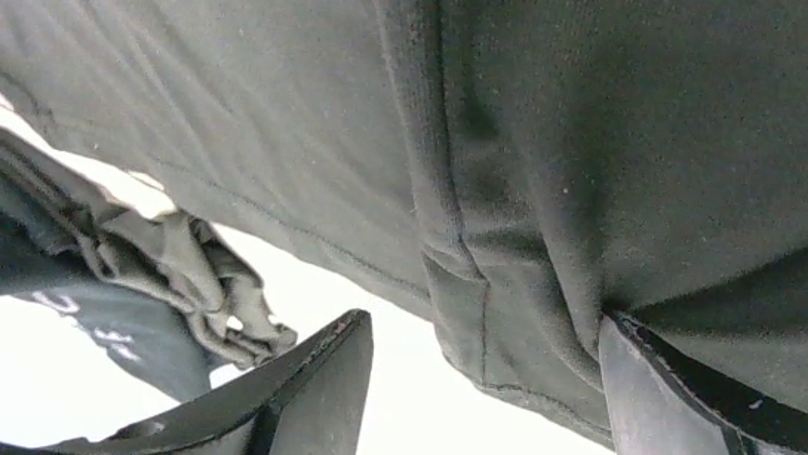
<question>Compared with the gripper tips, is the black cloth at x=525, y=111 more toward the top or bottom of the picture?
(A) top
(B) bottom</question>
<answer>(A)</answer>
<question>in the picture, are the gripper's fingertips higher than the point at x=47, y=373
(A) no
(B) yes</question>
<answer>(B)</answer>
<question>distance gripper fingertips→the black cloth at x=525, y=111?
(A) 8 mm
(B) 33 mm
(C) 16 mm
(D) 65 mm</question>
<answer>(D)</answer>
